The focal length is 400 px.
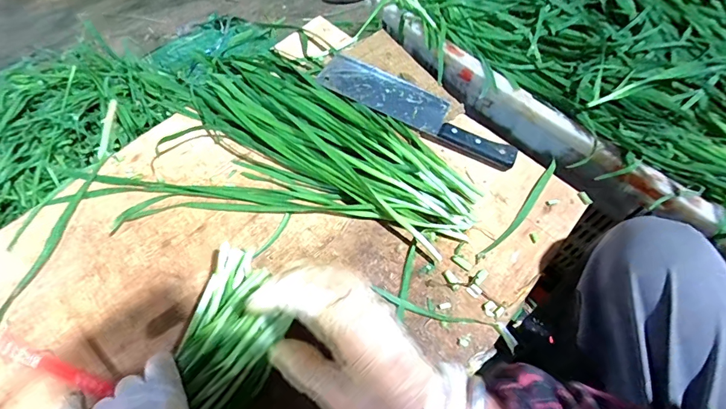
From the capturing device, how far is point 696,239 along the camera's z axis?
0.35 meters

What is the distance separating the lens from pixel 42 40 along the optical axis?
1.00 meters

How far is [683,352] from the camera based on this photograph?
324 millimetres

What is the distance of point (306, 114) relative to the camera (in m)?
0.47

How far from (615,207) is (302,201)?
0.43 meters

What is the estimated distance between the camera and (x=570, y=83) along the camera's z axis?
0.52 metres

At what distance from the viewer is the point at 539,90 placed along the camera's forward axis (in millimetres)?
523

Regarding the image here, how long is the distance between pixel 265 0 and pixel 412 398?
119.4 cm

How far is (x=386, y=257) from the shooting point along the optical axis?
1.411 feet

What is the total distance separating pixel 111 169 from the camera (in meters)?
0.46

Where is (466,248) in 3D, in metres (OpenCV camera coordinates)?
(0.115, 0.048, 0.439)

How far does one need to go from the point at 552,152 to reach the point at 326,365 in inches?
16.94

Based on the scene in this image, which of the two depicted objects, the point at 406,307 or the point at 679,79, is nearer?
the point at 406,307

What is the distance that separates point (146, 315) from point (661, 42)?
68.4 centimetres

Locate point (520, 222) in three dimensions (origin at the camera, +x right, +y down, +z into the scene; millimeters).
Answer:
(182, 21, 458)

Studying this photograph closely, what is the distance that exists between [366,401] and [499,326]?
20.3cm

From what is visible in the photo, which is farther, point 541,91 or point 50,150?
point 50,150

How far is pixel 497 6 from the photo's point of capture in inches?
23.31

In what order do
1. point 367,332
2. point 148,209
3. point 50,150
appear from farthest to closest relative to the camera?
1. point 50,150
2. point 148,209
3. point 367,332

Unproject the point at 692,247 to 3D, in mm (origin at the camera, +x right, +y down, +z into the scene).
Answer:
(285, 37, 342)

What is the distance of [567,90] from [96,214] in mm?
585

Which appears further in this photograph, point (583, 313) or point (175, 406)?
point (583, 313)

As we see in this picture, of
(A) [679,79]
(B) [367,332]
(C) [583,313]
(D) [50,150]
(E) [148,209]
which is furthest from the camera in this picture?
(D) [50,150]
